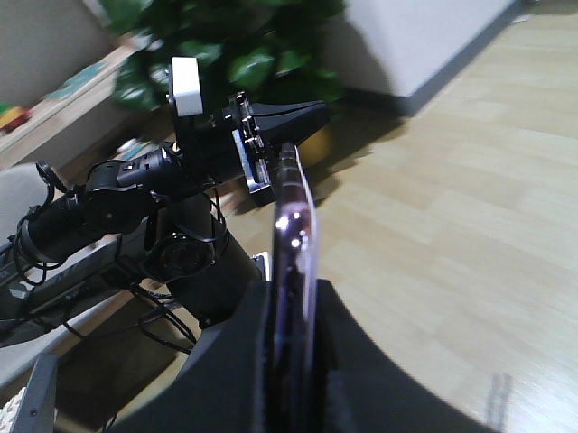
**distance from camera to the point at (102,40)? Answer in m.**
Approximately 1.789 metres.

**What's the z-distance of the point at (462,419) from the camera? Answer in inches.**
Approximately 2.6 inches.

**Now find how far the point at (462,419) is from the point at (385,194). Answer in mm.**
Approximately 1487 millimetres.

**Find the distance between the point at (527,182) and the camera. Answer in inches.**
Approximately 49.5 inches.

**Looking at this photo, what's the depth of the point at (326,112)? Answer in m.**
Approximately 0.422 metres.

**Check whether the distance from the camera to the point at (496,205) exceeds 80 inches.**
No.

